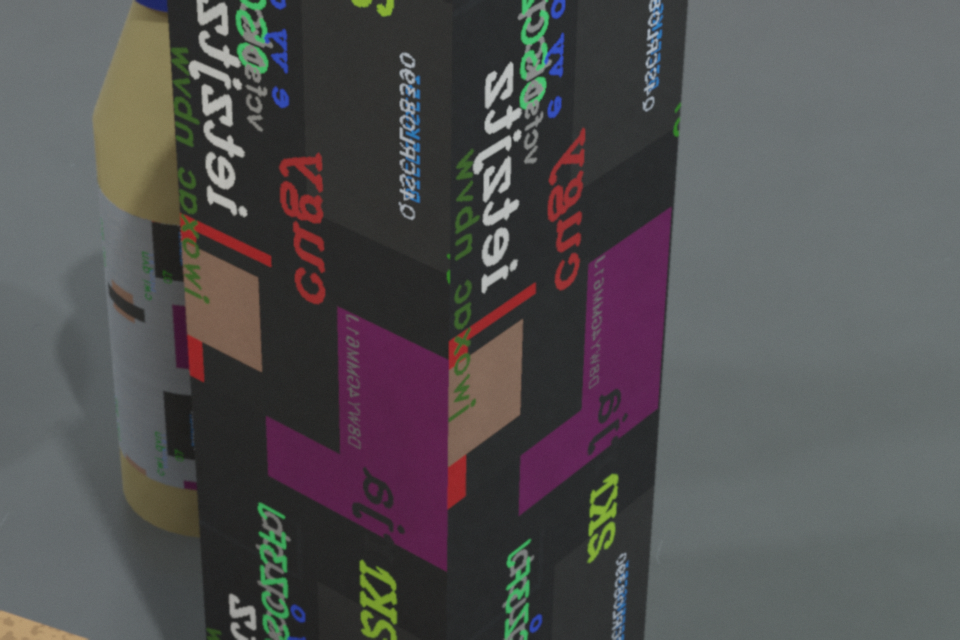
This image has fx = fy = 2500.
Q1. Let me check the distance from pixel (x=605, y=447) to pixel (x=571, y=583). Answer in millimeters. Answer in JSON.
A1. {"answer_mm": 32}

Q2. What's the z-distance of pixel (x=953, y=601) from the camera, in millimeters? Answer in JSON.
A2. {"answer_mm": 609}

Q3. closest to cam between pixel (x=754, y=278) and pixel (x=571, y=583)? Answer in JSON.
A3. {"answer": "pixel (x=571, y=583)"}

